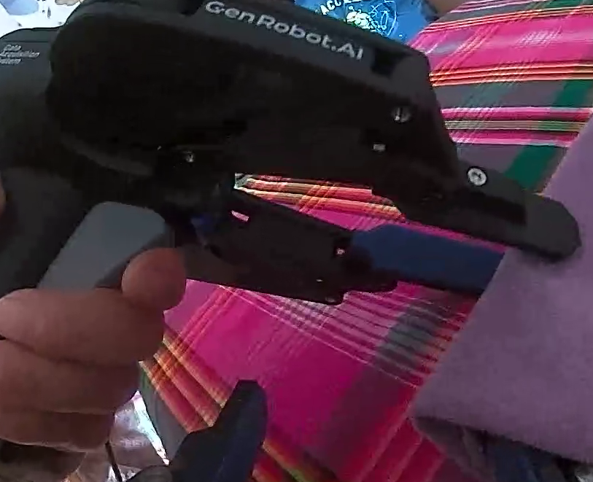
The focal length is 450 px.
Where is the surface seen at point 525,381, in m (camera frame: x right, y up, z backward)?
(0.057, -0.035, -0.098)

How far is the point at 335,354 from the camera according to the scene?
0.567ft

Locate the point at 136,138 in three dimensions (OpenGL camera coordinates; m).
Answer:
(-0.040, 0.025, -0.102)

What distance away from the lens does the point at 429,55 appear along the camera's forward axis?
38.8cm

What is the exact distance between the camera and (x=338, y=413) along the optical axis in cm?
15.0

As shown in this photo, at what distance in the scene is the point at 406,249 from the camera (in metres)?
0.146

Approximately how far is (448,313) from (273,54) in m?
0.113

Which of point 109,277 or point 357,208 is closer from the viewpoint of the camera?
point 109,277

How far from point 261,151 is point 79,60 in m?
0.049

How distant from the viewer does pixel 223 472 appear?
0.285 feet

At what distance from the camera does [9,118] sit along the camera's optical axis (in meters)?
0.092

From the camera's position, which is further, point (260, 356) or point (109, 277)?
point (260, 356)

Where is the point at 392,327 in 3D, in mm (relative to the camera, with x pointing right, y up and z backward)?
(36, -33, -166)

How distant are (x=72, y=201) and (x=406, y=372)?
4.65 inches

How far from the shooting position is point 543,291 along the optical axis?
0.373 feet

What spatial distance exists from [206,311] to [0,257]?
0.167m

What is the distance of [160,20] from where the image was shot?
7.6 centimetres

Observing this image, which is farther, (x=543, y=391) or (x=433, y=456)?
(x=433, y=456)

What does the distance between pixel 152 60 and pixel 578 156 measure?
0.463ft

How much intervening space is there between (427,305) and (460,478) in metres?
0.070

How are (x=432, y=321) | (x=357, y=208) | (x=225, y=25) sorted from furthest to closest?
(x=357, y=208) > (x=432, y=321) > (x=225, y=25)

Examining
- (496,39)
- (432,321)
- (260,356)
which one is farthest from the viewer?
(496,39)

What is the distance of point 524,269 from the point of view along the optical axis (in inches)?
4.79
